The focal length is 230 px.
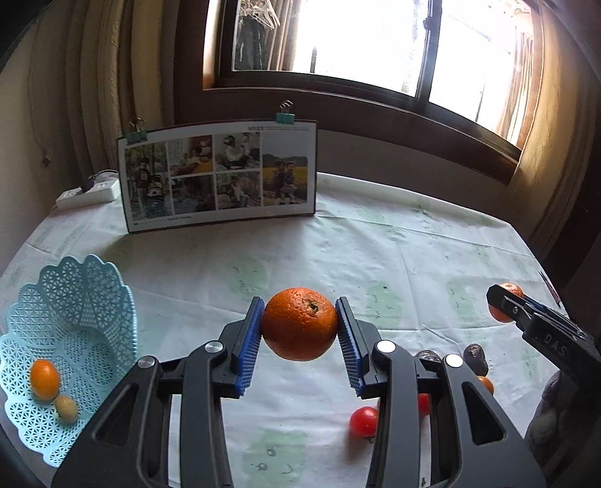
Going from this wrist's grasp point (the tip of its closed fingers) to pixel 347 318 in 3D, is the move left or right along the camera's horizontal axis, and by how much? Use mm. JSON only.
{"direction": "right", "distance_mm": 22}

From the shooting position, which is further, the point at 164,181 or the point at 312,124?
the point at 312,124

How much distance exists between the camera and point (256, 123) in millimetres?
277

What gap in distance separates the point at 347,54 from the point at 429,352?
90.3 centimetres

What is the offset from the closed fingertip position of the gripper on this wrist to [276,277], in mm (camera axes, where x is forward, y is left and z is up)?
(122, 24, 0)

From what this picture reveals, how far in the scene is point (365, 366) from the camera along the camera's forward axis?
69 millimetres

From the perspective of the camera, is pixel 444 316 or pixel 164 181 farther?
pixel 164 181

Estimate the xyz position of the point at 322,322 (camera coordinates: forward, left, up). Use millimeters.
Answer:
(101, -11, -35)

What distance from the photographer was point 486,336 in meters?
0.20

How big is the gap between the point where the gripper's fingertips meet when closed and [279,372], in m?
0.08

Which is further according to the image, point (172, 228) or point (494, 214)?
point (494, 214)

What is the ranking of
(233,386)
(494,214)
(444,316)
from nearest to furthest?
(233,386) < (444,316) < (494,214)

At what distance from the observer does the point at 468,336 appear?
0.668 feet

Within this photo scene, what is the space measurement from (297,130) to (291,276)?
0.658ft

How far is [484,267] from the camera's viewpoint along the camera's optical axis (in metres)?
0.30

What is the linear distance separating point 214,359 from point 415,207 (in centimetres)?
44.5

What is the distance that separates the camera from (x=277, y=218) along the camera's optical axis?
0.34 meters

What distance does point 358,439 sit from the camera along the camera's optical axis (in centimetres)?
13.0

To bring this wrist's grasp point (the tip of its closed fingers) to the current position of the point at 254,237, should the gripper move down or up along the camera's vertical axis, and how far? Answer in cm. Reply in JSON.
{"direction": "up", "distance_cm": 4.6}

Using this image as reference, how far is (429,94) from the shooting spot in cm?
58.3

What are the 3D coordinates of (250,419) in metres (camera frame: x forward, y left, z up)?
(0.137, 0.037, -0.133)

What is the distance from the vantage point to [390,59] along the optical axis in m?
0.58

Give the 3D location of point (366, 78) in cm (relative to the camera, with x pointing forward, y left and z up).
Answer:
(65.4, -24.8, 61.1)

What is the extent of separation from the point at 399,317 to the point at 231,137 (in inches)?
11.90

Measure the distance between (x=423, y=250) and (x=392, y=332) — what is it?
16.1cm

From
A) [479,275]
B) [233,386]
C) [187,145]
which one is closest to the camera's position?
[233,386]

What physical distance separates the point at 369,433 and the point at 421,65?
0.97 m
